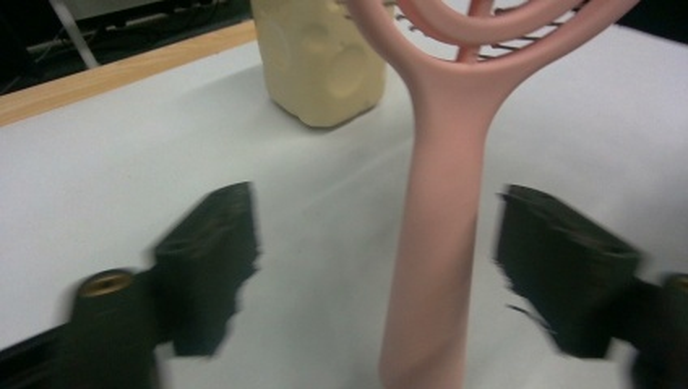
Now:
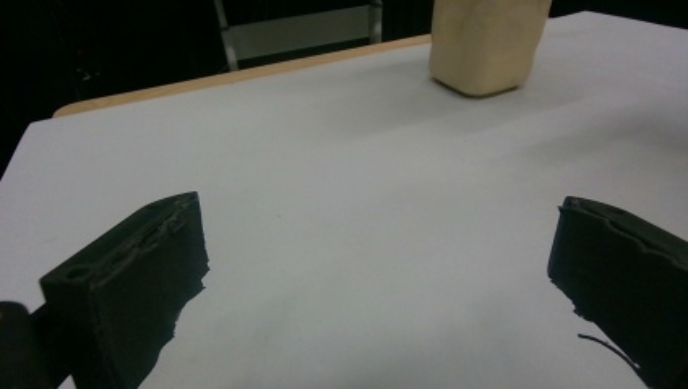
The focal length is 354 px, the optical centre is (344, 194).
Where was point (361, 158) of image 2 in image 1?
hidden
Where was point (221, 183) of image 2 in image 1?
out of view
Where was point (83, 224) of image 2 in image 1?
out of view
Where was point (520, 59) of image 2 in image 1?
[369, 82]
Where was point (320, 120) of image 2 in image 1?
[121, 196]
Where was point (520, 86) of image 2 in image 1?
[376, 105]
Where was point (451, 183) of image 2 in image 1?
[284, 297]
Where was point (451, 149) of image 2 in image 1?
[289, 231]
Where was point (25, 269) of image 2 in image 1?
out of view
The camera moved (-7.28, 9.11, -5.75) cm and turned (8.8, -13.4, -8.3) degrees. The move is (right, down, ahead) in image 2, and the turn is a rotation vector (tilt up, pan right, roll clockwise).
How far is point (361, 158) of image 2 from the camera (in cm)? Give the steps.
Match in image 1: hidden, so can't triangulate
Depth by eye: about 27.3 cm
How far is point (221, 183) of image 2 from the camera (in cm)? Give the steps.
Match in image 1: out of view, so can't triangulate
Depth by eye: about 25.5 cm
